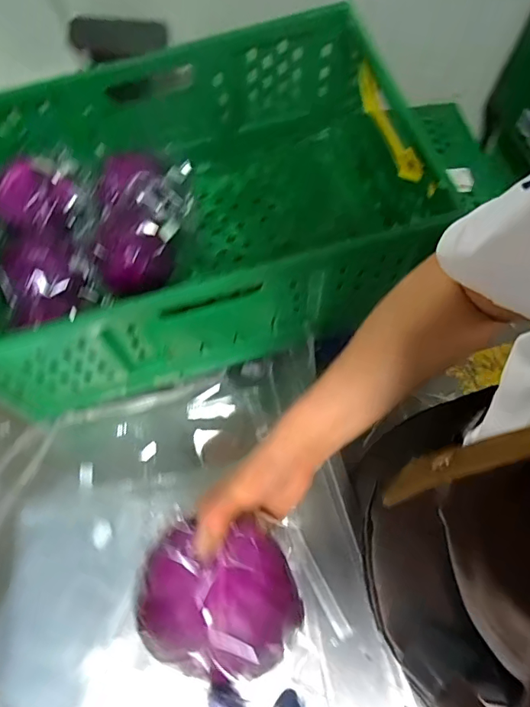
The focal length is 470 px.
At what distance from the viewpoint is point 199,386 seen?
69.5cm

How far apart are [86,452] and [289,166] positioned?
0.574 m

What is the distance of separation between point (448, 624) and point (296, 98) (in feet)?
2.496

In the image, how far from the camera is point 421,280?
400 millimetres

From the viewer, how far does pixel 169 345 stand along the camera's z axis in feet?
1.981

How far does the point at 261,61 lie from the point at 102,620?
2.625ft

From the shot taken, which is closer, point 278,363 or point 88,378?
point 88,378

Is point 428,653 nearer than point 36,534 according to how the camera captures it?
Yes

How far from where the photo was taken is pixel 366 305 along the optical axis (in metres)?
0.654

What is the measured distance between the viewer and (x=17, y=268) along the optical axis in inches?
25.80

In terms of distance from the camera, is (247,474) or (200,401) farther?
(200,401)

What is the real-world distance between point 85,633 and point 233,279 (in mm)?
459

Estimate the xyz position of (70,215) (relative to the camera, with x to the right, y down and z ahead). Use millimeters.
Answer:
(-291, -204, 695)

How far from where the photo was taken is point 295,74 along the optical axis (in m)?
0.754

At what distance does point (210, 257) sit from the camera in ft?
2.379

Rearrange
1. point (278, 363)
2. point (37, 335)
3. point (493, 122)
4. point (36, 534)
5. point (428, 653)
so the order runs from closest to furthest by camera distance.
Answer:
1. point (428, 653)
2. point (37, 335)
3. point (36, 534)
4. point (278, 363)
5. point (493, 122)

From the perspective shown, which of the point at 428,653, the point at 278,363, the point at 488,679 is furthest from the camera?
the point at 278,363

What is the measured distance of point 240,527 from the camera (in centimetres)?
35.0

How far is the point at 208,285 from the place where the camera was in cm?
52.7

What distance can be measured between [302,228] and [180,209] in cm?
20.4

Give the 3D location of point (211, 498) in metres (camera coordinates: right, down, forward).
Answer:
(-0.041, 0.110, 0.350)

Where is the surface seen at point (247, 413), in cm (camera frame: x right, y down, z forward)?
(-2.7, 8.6, 66.7)

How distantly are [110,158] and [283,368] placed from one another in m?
0.418
